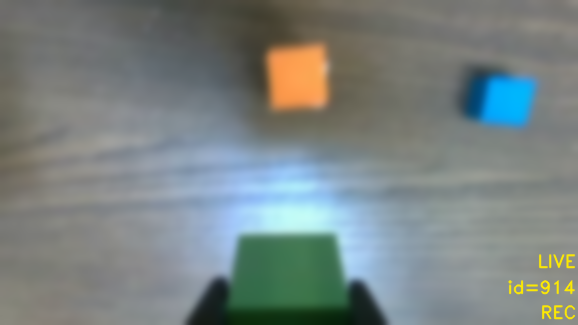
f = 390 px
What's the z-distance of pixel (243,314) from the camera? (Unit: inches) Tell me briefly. The camera is 3 inches from pixel (243,314).
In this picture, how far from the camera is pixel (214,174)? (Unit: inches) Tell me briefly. It's about 11 inches away.
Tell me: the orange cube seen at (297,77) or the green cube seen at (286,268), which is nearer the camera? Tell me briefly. It's the green cube.
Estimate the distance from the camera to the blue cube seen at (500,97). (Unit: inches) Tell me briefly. Its depth is about 9 inches.
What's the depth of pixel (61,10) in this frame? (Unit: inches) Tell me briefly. Looks like 10 inches.
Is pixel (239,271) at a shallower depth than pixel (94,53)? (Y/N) Y
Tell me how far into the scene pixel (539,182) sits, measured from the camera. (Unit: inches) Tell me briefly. The depth is 10 inches.
